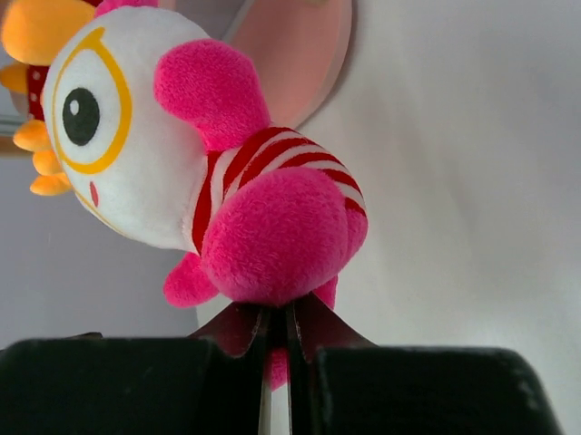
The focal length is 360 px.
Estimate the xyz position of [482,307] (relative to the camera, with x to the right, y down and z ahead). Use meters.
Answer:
(0.138, 0.063, 0.254)

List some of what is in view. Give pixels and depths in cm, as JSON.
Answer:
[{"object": "yellow toy", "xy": [35, 35], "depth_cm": 20.1}, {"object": "held toy", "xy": [182, 162], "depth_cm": 13.7}, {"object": "shelf", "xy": [299, 55], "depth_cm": 37.1}]

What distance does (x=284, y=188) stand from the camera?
9.1 centimetres

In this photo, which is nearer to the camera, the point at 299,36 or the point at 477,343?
the point at 477,343

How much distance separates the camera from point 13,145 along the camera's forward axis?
46.5 cm

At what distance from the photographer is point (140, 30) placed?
0.434 feet

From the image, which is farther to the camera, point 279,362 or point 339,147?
point 339,147

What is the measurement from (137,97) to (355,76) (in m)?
0.259

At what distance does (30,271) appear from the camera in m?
0.669

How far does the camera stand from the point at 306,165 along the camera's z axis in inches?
4.66

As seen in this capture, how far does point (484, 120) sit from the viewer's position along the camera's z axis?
24.5 centimetres

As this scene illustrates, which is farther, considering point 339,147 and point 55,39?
point 339,147

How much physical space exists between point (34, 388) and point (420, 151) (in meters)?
0.295

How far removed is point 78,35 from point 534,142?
0.251 metres

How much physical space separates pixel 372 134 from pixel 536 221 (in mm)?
155

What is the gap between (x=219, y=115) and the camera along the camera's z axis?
12.0 cm

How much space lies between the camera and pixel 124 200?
14.1 centimetres

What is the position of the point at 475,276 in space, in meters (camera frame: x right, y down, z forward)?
(0.134, 0.041, 0.257)
